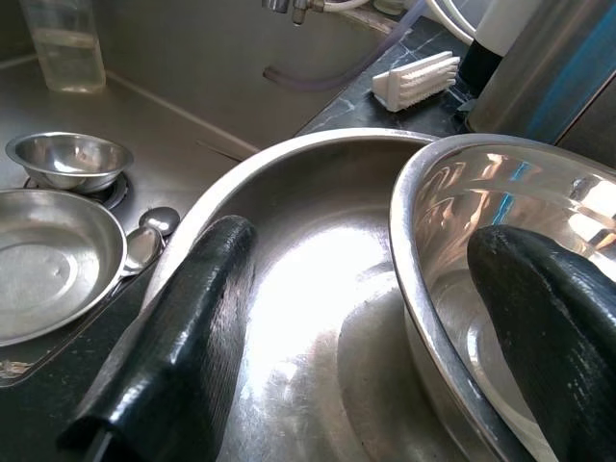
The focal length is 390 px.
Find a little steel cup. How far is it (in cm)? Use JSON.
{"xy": [70, 160], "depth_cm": 44.6}
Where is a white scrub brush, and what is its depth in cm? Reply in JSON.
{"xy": [416, 79], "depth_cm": 24.5}
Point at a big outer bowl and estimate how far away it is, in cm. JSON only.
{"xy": [290, 319], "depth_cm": 12.8}
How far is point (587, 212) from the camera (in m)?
0.144
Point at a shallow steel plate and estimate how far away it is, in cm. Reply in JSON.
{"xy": [48, 261], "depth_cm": 36.3}
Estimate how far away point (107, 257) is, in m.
0.378
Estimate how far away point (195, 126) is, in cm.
55.6
